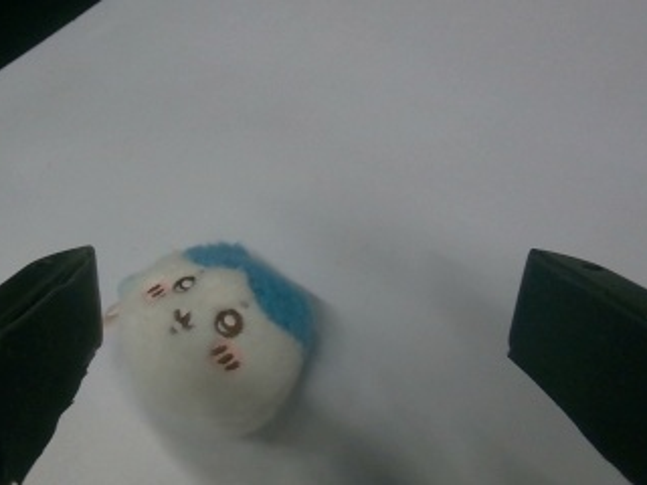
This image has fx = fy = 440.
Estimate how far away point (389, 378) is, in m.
0.137
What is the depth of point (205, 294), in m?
0.132
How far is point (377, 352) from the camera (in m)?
0.142
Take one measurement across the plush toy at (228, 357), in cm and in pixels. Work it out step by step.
Real span ≈ 6.4 cm
Edge pixels: (181, 251), (260, 428)
Span in the image = sqrt((260 - 181)^2 + (428 - 251)^2) = 194 px
